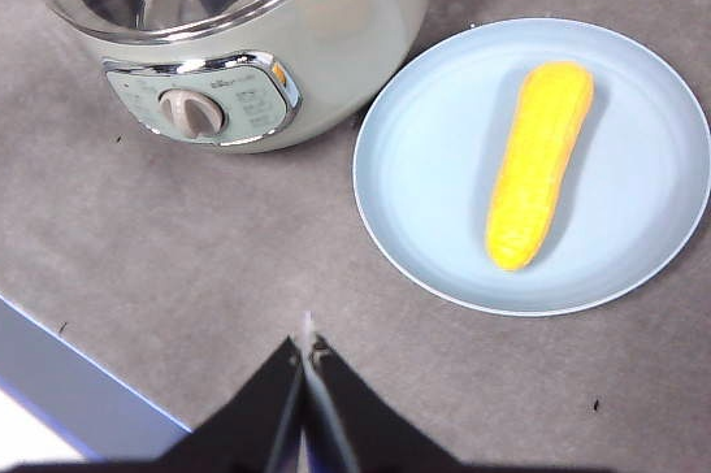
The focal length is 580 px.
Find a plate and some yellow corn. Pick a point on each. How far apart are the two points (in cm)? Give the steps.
Plate: at (434, 130), depth ~ 39.5 cm
Yellow corn: at (556, 94), depth ~ 34.3 cm
Gap in the image plane ~ 6.0 cm
Depth gap = 39.5 - 34.3 = 5.2 cm
Distance = sqrt(gap in the image plane**2 + depth gap**2) = sqrt(6.0**2 + 5.2**2) = 7.9 cm
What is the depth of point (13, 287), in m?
0.451
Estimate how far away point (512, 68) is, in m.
0.394
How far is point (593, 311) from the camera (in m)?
0.327
